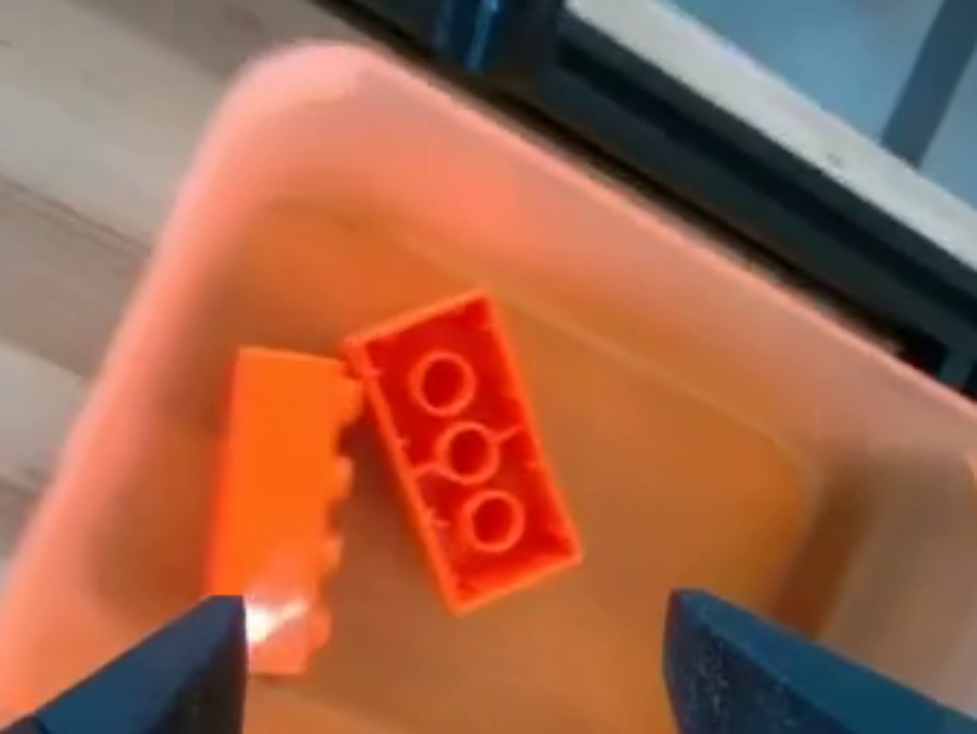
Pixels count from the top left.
Measured along its longest side, the red block at pixel (x=432, y=362) is about 6cm.
Measured across, the red block at pixel (x=432, y=362) comes to 3cm.
Straight-line distance, the bin at pixel (x=784, y=478) to the orange block at pixel (x=284, y=472): 14cm.
